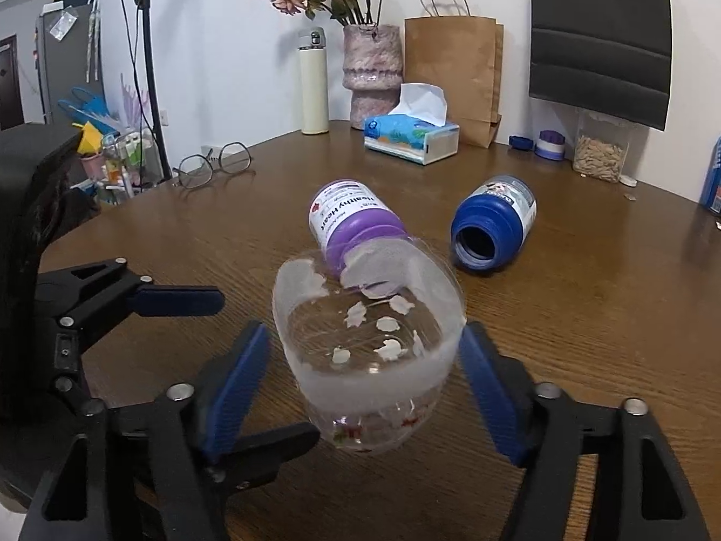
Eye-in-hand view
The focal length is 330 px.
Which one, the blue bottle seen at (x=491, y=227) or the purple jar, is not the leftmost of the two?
the blue bottle

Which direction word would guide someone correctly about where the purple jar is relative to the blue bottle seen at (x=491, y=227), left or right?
left

